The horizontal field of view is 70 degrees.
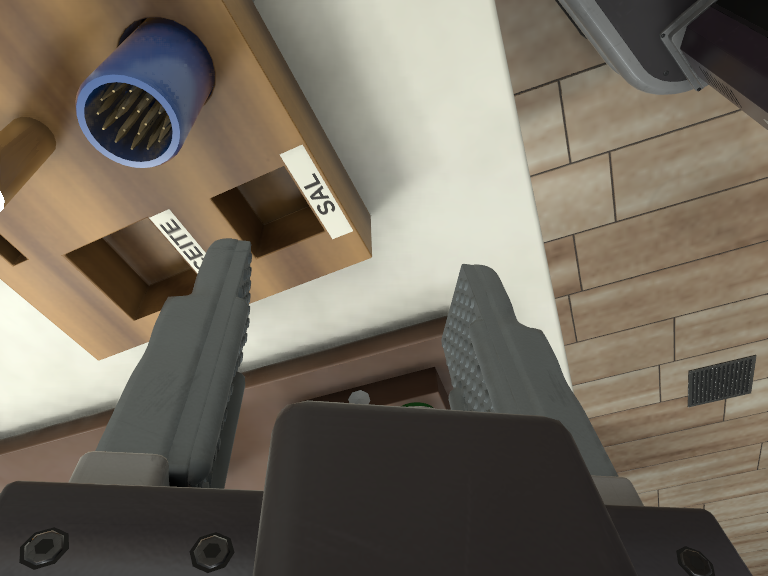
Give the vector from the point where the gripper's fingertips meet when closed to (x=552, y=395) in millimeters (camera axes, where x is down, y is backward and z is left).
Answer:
(20, 47, -43)

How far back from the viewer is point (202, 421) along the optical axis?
0.092 metres

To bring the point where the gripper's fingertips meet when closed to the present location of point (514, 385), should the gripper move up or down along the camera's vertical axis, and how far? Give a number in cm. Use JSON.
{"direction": "down", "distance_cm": 1.8}

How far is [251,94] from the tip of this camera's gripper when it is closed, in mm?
88

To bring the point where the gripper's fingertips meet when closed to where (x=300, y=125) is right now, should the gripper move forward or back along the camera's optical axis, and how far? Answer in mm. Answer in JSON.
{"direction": "forward", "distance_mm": 52}

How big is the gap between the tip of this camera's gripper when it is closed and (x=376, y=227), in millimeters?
122

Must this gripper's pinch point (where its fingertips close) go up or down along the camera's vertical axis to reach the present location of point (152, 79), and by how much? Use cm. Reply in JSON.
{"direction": "up", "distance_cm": 5.9}

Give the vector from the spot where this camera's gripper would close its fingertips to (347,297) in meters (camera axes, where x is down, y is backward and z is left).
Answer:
(0.004, -0.148, 0.011)

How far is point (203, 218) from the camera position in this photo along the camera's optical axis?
0.750ft

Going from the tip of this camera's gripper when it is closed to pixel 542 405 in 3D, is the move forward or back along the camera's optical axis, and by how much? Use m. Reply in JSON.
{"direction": "back", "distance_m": 0.051}

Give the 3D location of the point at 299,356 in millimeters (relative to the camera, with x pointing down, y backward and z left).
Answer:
(41, -334, 51)

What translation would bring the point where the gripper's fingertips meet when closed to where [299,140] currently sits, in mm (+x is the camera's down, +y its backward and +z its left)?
(-57, -50, 23)

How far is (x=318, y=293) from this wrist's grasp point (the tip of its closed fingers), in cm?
14.8

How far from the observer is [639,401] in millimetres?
1837

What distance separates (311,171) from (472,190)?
0.281 ft

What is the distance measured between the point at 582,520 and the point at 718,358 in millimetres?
1958

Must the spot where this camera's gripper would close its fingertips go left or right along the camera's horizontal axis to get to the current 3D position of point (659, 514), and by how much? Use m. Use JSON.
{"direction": "right", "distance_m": 0.048}

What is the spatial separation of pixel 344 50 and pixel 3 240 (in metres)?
0.169

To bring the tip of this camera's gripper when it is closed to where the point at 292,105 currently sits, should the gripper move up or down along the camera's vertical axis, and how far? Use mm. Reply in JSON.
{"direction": "up", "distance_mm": 71}

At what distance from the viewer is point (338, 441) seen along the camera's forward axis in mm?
51
